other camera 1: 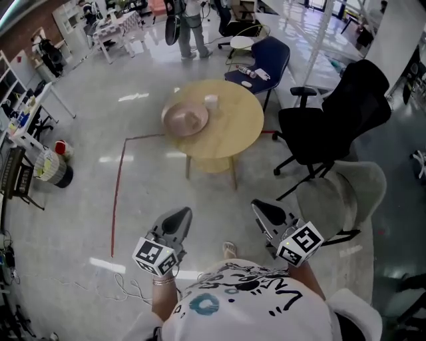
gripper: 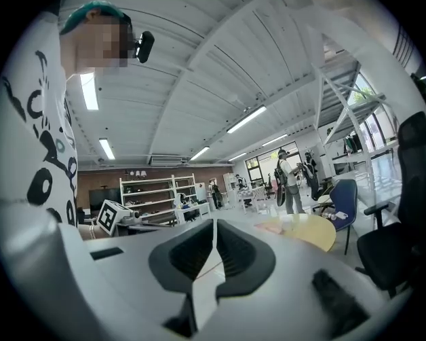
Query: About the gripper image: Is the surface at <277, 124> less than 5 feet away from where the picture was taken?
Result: No.
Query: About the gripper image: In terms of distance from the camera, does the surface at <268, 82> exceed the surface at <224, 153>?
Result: No.
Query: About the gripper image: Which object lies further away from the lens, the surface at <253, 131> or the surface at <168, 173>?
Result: The surface at <168, 173>.
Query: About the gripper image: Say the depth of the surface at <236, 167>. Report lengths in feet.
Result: Roughly 17.1 feet.
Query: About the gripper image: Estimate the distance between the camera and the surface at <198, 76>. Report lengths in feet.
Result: Roughly 4.6 feet.
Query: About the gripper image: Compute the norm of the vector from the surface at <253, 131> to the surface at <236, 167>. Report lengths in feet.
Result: Roughly 6.6 feet.
